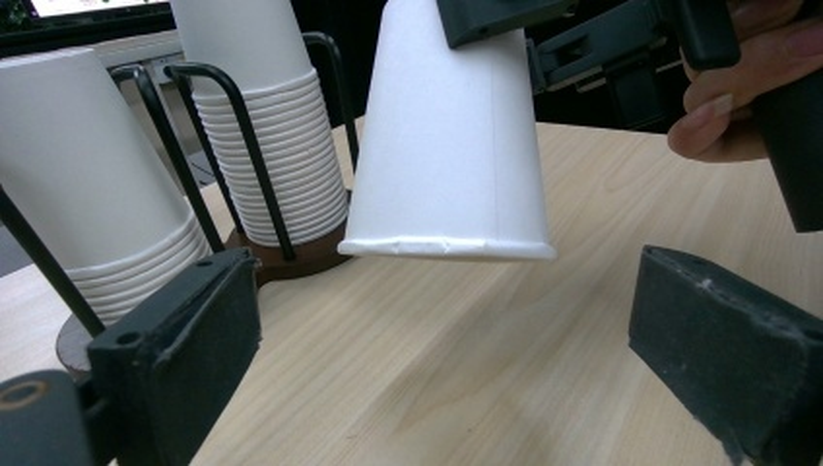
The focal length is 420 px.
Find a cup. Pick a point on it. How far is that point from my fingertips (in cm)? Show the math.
Where the fingertips would meet: pixel (447, 261), depth ≈ 11.4 cm
Cup: pixel (451, 136), depth ≈ 12.7 cm
Ahead = object depth − fingertip depth = 12.7 − 11.4 = 1.3 cm
Right of the fingertips ≈ 0.2 cm
Down from the fingertips ≈ -3.7 cm
Distance = √(ahead² + right² + down²) = √(1.3² + 0.2² + (-3.7)²) = 3.9 cm
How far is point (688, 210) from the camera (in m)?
0.275
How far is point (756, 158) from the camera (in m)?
0.160
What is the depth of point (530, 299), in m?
0.221
